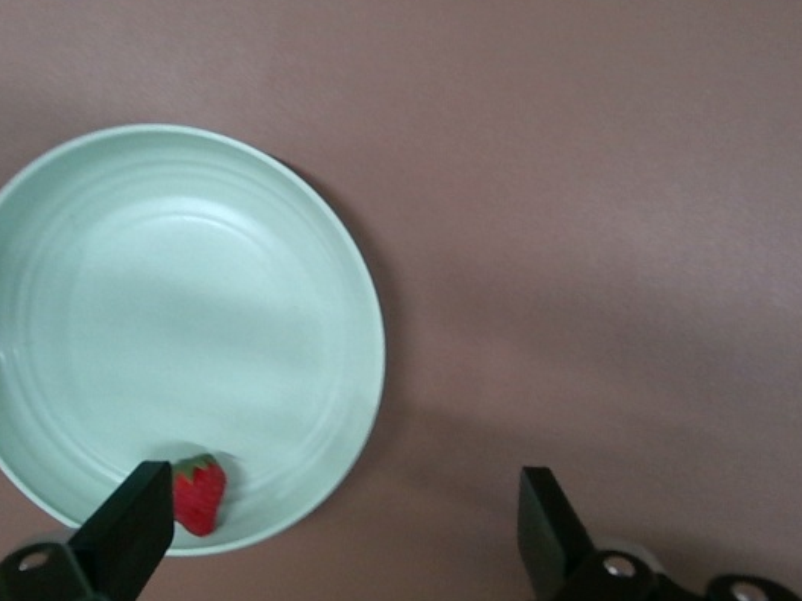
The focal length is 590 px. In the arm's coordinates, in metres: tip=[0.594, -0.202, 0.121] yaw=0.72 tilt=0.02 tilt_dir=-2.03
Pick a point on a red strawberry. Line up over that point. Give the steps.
Red strawberry: pixel (198, 475)
Spot straight below the gripper: (366, 392)
Error right in the image ≈ -0.080 m
Error up in the image ≈ -0.039 m
Image right, in the arm's axes = (cos(yaw), sin(yaw)) = (cos(0.72), sin(0.72)) = (0.752, 0.659)
Image up, in the arm's axes = (-sin(yaw), cos(yaw)) = (-0.659, 0.752)
Move = error right × image right + error up × image up = -0.080 × (0.752, 0.659) + (-0.039) × (-0.659, 0.752) = (-0.034, -0.082) m
Goal = tip + move = (0.594, -0.202) + (-0.034, -0.082) = (0.560, -0.284) m
Length of the move = √((-0.034)² + (-0.082)²) = 0.089 m
Already lined up (within 0.02 m)? 0.089 ≥ 0.02, so no
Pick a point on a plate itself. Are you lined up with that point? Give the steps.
Plate itself: pixel (163, 300)
Spot straight below the gripper: (366, 392)
Error right in the image ≈ -0.099 m
Error up in the image ≈ 0.040 m
Image right, in the arm's axes = (cos(yaw), sin(yaw)) = (cos(0.72), sin(0.72)) = (0.752, 0.659)
Image up, in the arm's axes = (-sin(yaw), cos(yaw)) = (-0.659, 0.752)
Move = error right × image right + error up × image up = -0.099 × (0.752, 0.659) + 0.040 × (-0.659, 0.752) = (-0.101, -0.035) m
Goal = tip + move = (0.594, -0.202) + (-0.101, -0.035) = (0.493, -0.237) m
Length of the move = √((-0.101)² + (-0.035)²) = 0.107 m
Lined up (within 0.02 m)? 0.107 ≥ 0.02, so no
